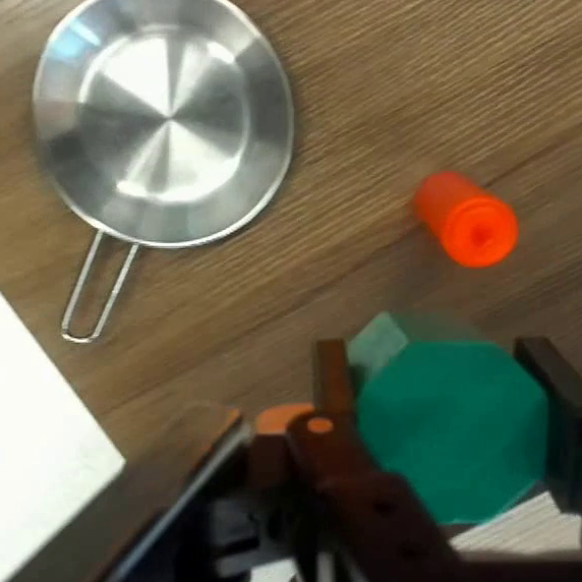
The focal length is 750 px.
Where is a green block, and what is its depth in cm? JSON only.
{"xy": [450, 397], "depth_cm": 15.3}
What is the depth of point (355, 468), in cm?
11.1
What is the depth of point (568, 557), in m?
0.097
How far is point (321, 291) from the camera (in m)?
0.449
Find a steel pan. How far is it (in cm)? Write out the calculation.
Pixel: (160, 92)
Endpoints: (46, 171), (292, 138)
Apparent size = √((292 - 46)² + (171 - 138)²) = 248 px
Physical size ≈ 13.3 cm
Depth = focal length · physical size / apparent size = 750 · 13.3 / 248 = 40.2 cm
